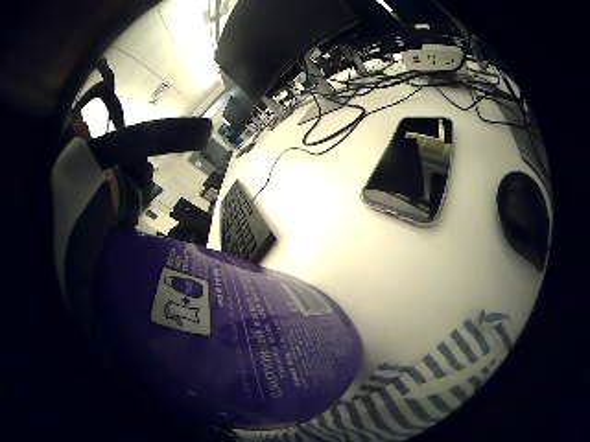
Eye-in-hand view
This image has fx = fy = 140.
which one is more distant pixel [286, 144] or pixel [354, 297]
Pixel [286, 144].
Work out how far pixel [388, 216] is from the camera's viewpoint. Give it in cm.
10.2 centimetres.
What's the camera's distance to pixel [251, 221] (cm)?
22.6 centimetres.
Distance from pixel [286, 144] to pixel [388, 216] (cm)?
29.2 centimetres.
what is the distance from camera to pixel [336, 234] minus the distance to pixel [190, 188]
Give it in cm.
-240.3 centimetres.
